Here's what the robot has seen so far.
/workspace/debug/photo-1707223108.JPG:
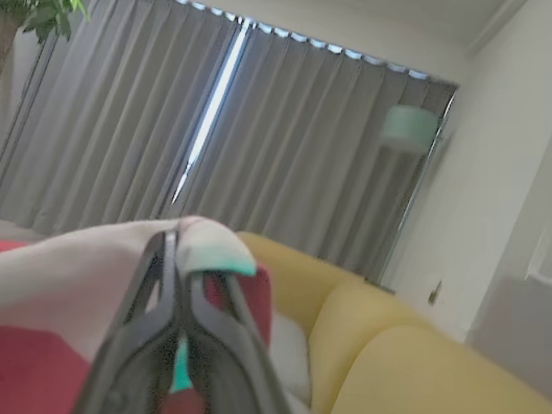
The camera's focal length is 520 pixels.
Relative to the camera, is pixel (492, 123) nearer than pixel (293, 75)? Yep.
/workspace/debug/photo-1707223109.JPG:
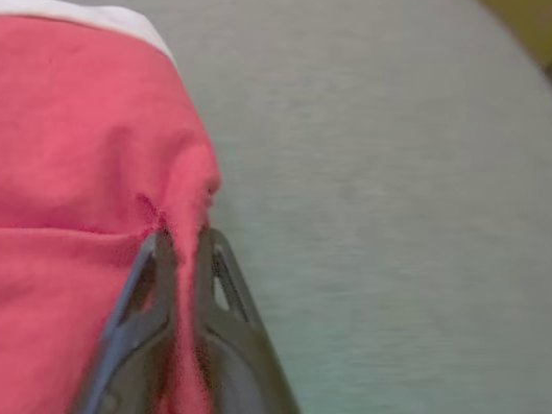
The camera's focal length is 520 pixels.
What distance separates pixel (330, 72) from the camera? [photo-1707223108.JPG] About 3.64 m from the camera.
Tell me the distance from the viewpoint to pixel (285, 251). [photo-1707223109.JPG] Roughly 0.19 m from the viewpoint.
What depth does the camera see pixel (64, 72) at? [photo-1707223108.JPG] Roughly 3.70 m from the viewpoint.
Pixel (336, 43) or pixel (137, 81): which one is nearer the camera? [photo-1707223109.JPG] Pixel (137, 81) is in front.
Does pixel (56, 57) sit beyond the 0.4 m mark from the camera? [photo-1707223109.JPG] Nope.
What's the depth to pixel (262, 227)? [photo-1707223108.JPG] 3.57 m, roughly.
